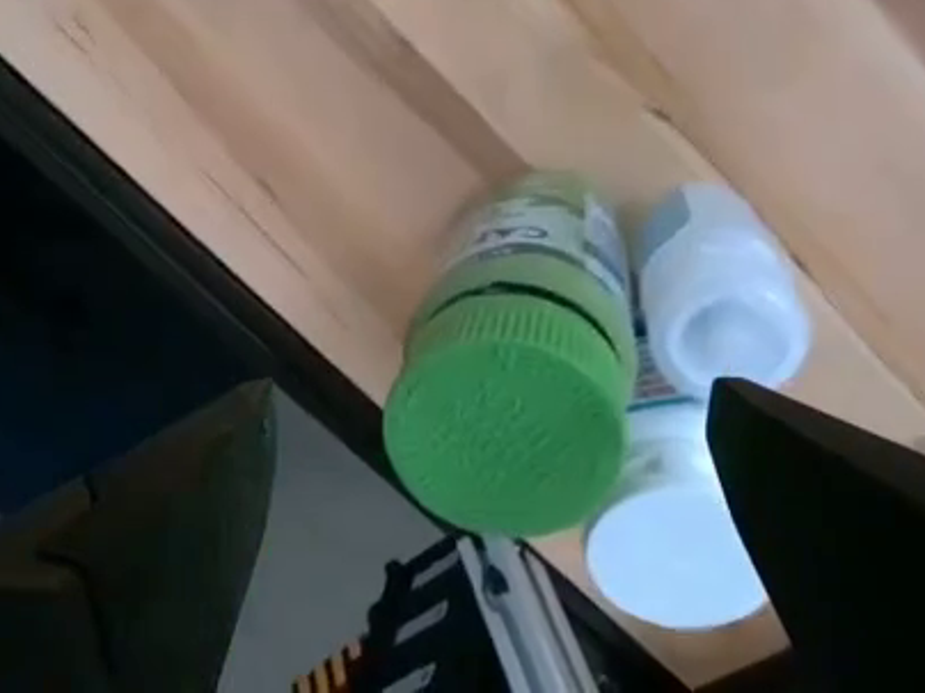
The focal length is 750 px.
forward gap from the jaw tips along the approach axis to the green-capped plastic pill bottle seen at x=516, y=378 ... 0.6in
